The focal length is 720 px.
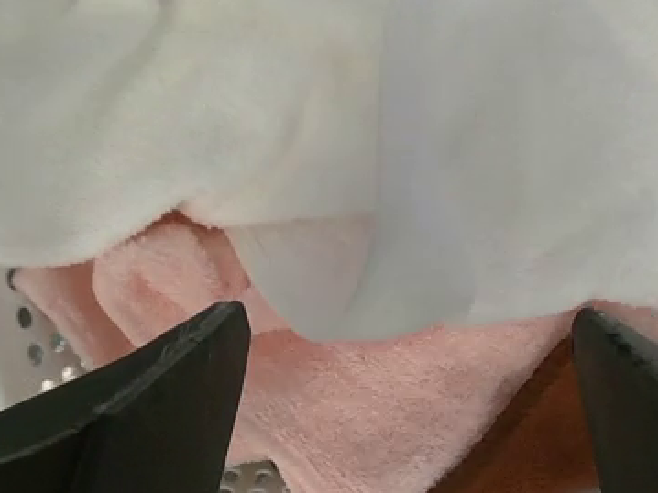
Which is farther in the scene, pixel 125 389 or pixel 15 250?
pixel 15 250

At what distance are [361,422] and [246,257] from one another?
0.214ft

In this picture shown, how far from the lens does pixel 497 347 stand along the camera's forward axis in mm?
236

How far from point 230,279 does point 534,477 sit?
4.66 inches

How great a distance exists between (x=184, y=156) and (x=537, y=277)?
11.6cm

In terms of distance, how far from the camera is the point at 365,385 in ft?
0.790

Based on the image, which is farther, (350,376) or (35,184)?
(350,376)

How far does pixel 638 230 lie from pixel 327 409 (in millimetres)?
115

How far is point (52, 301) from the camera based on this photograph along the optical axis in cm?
23.1

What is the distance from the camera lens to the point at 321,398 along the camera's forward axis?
0.240 meters

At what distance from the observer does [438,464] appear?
227 mm

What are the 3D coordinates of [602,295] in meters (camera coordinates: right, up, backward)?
(0.086, -0.016, -0.217)

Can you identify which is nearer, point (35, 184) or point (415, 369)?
point (35, 184)

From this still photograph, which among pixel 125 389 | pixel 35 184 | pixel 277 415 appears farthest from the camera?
pixel 277 415

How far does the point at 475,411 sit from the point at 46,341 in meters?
0.136

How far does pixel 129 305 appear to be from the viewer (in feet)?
0.796

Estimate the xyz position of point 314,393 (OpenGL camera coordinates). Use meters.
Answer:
(-0.004, -0.049, -0.241)

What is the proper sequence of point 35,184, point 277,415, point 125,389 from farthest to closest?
point 277,415 → point 35,184 → point 125,389

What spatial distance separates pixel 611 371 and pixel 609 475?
19 mm

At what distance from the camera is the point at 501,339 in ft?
0.774

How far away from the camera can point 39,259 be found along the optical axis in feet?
0.721

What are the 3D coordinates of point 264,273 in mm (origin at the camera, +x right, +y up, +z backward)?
(-20, -9, -234)

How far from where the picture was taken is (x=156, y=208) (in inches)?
9.09
